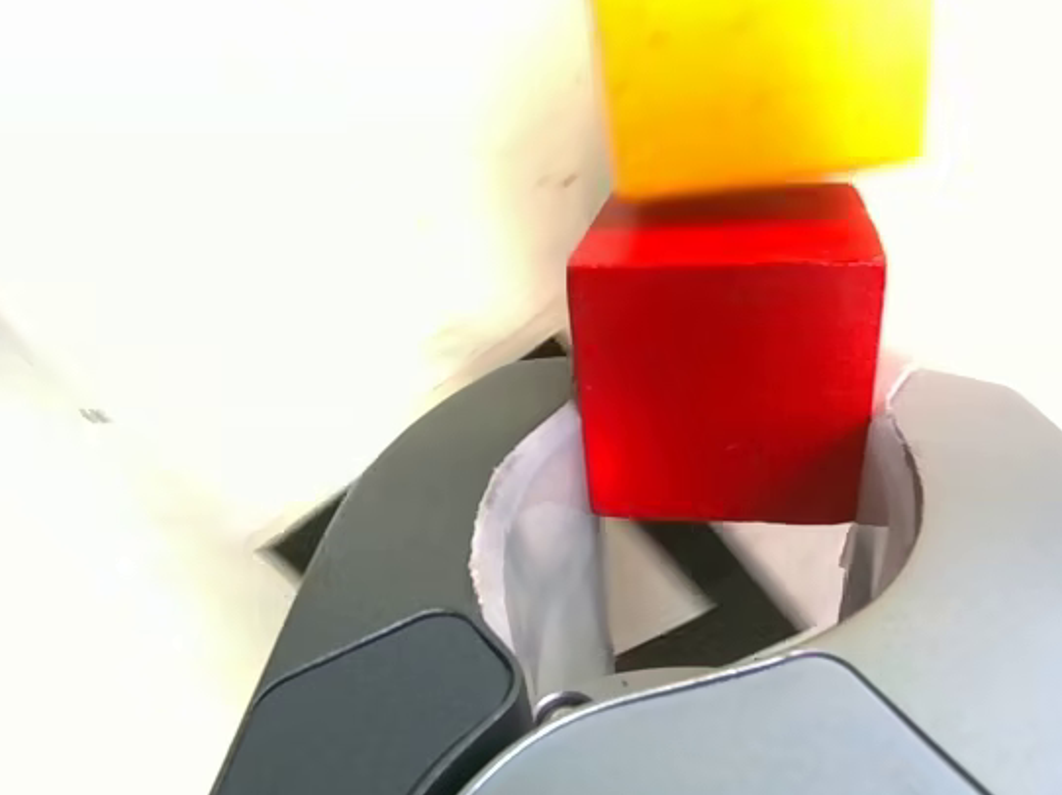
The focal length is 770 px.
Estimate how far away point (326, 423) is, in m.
0.180
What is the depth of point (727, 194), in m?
0.108
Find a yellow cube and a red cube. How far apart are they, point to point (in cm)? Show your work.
Yellow cube: pixel (755, 77), depth: about 9.2 cm
Red cube: pixel (725, 371), depth: about 9.5 cm
Offset in the image plane: about 3.5 cm
Depth offset = 9.5 - 9.2 = 0.3 cm
Total distance = sqrt(offset in the image plane^2 + depth offset^2) = sqrt(3.5^2 + 0.3^2) = 3.5 cm
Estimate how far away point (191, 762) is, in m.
0.259
